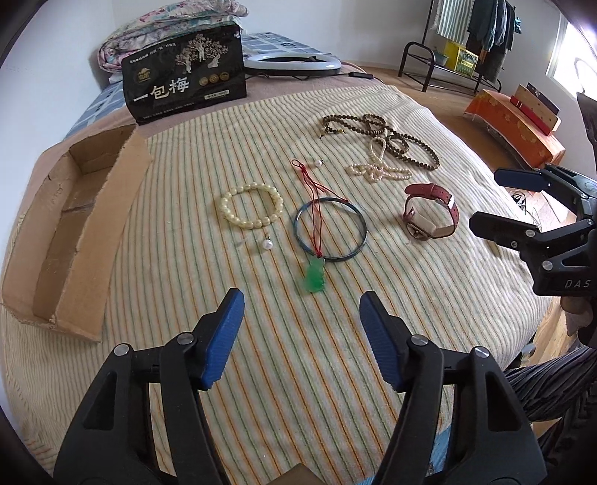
distance camera the green pendant @ (313,281)
Give it in mm. Leave out the unit. 182
Guess how far the black snack packet @ (186,85) is from the lens. Give it in mm. Leave out the unit. 315
Is the pearl earring @ (267,244) out past 82 mm from the camera? Return a boolean. True
If you stretched a string from the pearl earring @ (267,244) straight to the black snack packet @ (186,85), how long would it be in mm? Leave out the unit. 351
Say the depth of the spot at (408,268). Give it in mm. Leave out the unit. 193
Depth to the spot at (489,249), please. Give it in mm. Leave out the unit. 210
